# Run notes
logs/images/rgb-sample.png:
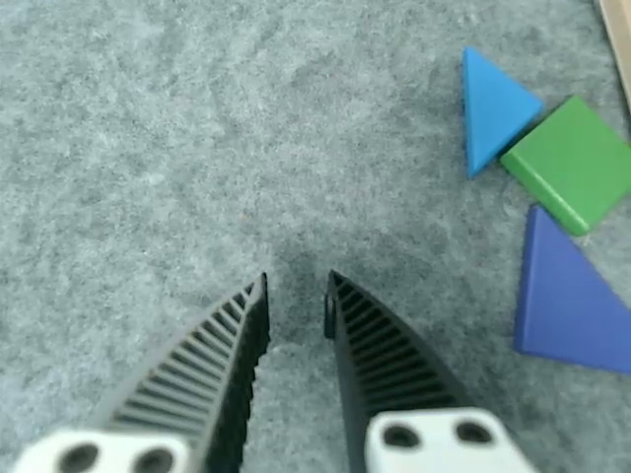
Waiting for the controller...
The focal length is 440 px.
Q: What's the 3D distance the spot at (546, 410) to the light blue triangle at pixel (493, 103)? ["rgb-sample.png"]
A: 10.1 cm
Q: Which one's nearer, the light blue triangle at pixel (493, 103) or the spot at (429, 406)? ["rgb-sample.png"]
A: The spot at (429, 406)
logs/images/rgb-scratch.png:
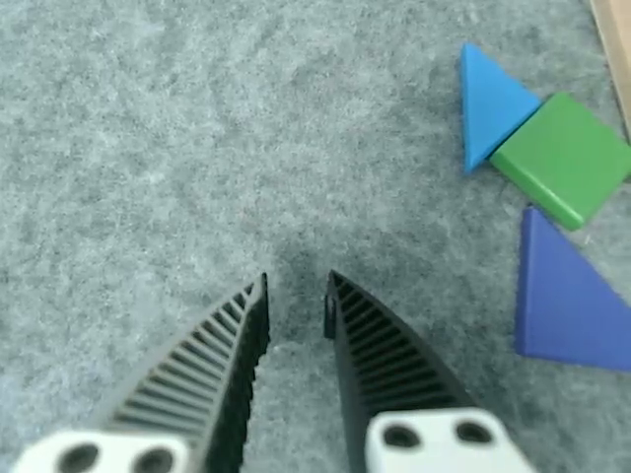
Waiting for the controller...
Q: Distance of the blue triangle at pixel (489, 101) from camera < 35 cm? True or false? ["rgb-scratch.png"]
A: True
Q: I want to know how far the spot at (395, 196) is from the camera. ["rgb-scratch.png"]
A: 15.6 cm
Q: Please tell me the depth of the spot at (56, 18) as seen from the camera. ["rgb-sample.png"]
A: 18.2 cm
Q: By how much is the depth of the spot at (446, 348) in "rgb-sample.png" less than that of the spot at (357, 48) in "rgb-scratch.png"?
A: 2.4 cm
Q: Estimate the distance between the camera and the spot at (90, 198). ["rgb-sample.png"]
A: 16.5 cm
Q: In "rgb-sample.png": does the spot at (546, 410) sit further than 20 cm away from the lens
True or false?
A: False
